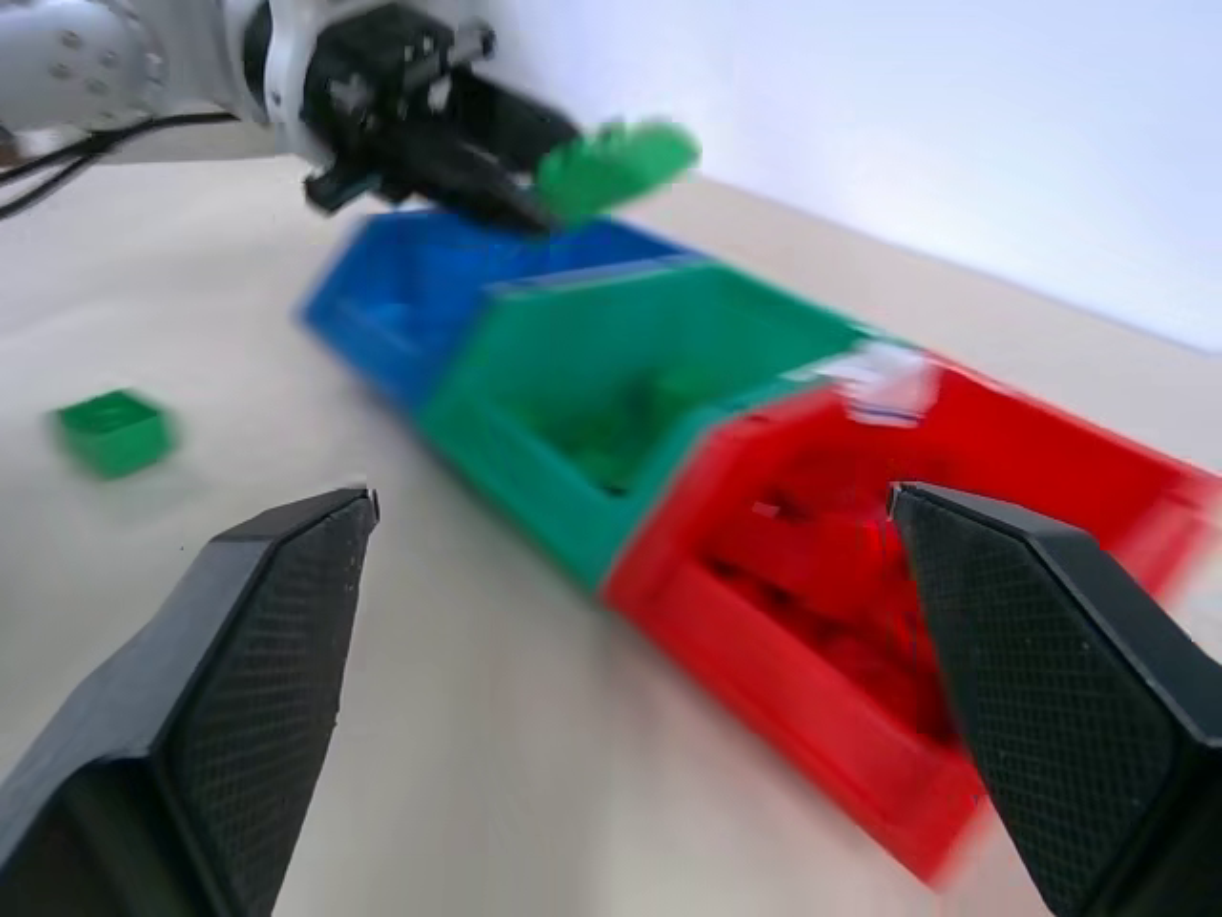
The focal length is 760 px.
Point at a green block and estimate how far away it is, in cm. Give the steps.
Pixel: (117, 434)
Endpoints: (66, 450), (168, 418)
Span in pixels = sqrt((168 - 66)^2 + (450 - 418)^2) = 107 px
Real span: about 4.3 cm
Depth = focal length * real span / span in pixels = 760 * 4.3 / 107 = 30.5 cm
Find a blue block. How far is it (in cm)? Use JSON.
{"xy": [396, 306], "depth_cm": 40.4}
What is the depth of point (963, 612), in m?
0.085
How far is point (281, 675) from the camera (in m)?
0.072
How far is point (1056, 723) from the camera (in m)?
0.068
